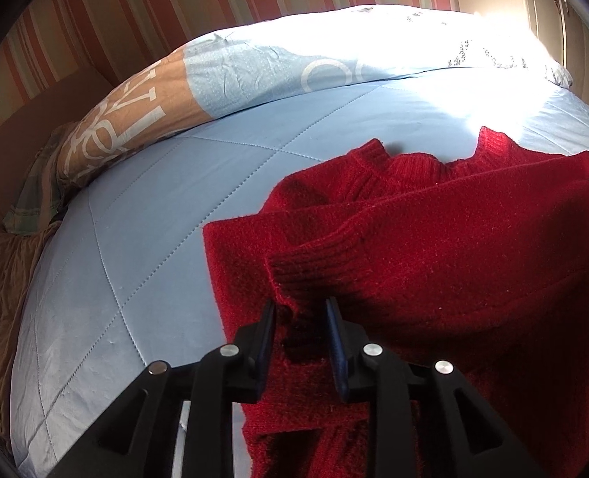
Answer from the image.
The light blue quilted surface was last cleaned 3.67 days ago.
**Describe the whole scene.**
A black two-fingered gripper is at a red knit garment lying on a light blue quilted surface. A cloth with orange, blue and white areas and large lettering lies along the far edge, with striped material behind it. Bright light falls across the upper right.

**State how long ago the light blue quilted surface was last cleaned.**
It was last cleaned 3.67 days ago.

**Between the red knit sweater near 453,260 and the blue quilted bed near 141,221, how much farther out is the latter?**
Approx. 15.9 cm.

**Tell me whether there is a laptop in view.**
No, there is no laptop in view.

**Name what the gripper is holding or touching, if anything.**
A red knit garment

